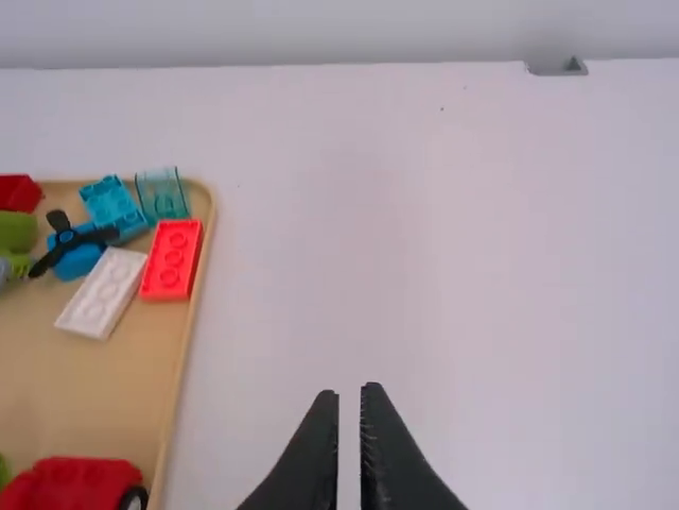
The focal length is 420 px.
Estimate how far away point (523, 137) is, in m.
0.39
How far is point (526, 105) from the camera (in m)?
0.42
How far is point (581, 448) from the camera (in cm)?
23.4
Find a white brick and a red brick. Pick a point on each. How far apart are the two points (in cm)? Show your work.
White brick: pixel (103, 293), depth ~ 27.5 cm
Red brick: pixel (171, 259), depth ~ 29.3 cm
Offset in the image plane ~ 4.4 cm
Depth offset = 29.3 - 27.5 = 1.8 cm
Distance = sqrt(offset in the image plane**2 + depth offset**2) = sqrt(4.4**2 + 1.8**2) = 4.8 cm
